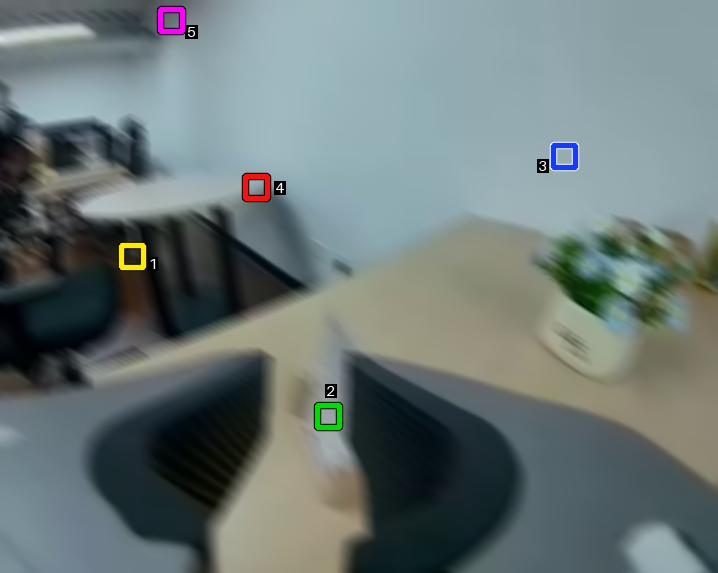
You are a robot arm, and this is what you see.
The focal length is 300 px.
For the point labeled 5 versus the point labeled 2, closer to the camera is the point labeled 2.
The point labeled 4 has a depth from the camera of 1246 mm.
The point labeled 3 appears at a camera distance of 656 mm.
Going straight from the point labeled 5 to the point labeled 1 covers 2717 mm.
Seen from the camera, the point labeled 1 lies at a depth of 2255 mm.
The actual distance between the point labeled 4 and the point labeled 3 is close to 1181 mm.
